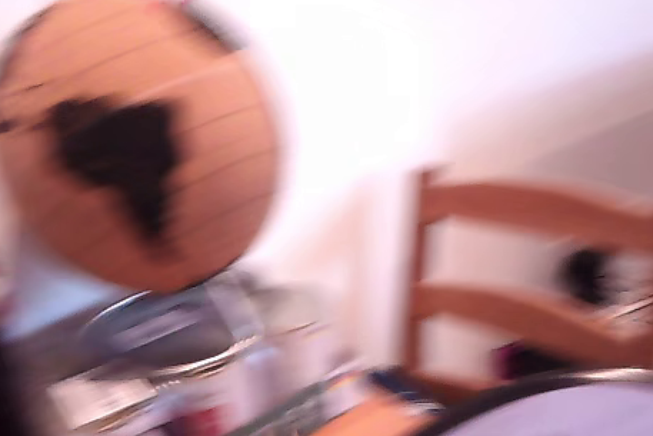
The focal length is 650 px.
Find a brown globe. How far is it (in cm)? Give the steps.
Pixel: (130, 136)
Edges: (8, 191), (259, 87)
Apparent size = sqrt((259 - 8)^2 + (191 - 87)^2) = 272 px
Real size ≈ 20.5 cm
Distance from the camera = focal length * real size / apparent size = 650 * 20.5 / 272 = 49.0 cm
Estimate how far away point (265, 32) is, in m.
0.761
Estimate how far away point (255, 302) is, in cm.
68.6
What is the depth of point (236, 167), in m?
0.487
